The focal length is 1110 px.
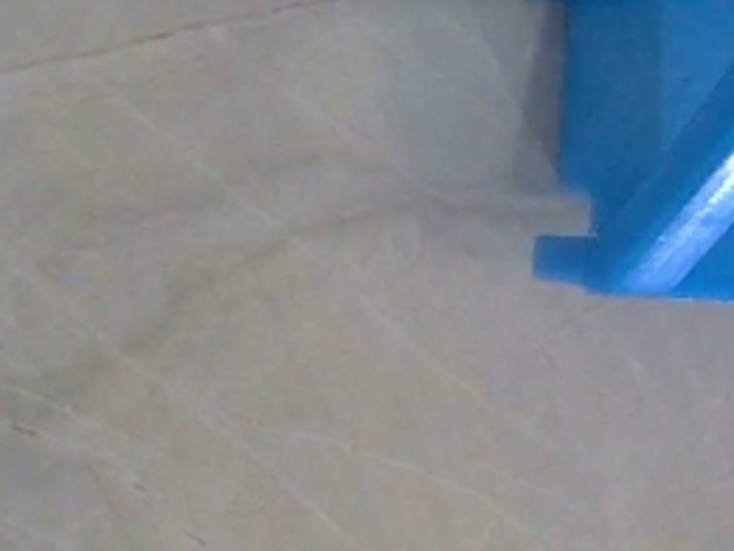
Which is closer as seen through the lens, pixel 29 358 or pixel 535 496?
pixel 29 358

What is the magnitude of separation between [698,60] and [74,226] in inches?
4.76

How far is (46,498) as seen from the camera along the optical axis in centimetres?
21.9

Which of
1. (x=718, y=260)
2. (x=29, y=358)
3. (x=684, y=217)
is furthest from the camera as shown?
(x=29, y=358)

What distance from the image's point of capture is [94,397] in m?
0.220

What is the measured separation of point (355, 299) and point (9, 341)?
66mm

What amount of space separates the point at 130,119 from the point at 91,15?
0.068ft

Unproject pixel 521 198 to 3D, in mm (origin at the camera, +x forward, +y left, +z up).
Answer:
(236, -33, 17)

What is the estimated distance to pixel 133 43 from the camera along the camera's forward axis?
0.712 ft

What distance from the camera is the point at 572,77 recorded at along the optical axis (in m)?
0.232

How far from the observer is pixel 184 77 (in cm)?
21.9

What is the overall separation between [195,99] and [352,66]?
0.032 metres

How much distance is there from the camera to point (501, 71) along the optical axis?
0.765 feet

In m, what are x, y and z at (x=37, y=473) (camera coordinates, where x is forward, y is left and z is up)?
(0.218, 0.062, -0.038)

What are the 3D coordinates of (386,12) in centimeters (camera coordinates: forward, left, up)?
(22.7, -0.4, 5.4)

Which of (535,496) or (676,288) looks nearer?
(676,288)

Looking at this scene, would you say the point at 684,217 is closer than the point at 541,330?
Yes

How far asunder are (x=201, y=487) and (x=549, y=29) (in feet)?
0.393

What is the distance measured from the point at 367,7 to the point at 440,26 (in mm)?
16

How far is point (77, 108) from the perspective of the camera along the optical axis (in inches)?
8.48

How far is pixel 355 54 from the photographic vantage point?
22.6 cm

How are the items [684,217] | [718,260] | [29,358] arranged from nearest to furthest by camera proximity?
[684,217] → [718,260] → [29,358]

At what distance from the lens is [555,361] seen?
0.787 ft
